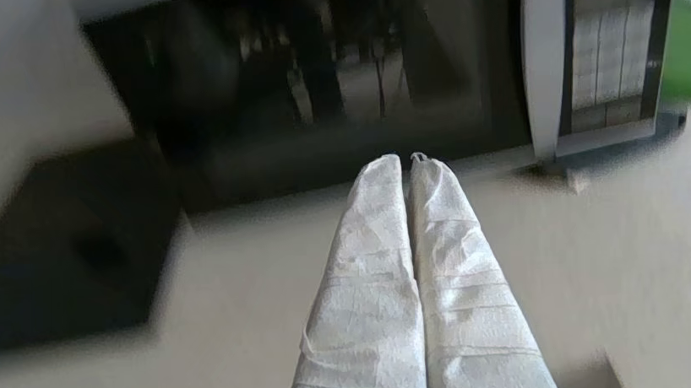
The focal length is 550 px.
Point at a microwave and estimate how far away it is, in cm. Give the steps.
Location: (323, 33)
Edges: (95, 56), (662, 56)
Apparent size = 662 - 95 = 567 px
Real size ≈ 50.0 cm
Depth = focal length · real size / apparent size = 550 · 50.0 / 567 = 48.5 cm
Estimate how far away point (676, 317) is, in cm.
41.0
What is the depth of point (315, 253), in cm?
54.2
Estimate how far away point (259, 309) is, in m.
0.509
